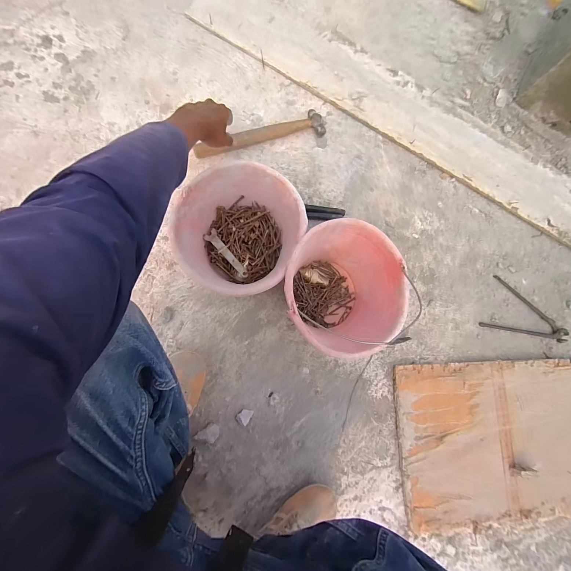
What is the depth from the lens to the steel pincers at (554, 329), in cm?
70.6
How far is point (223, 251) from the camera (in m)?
0.58
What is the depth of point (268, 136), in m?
0.65
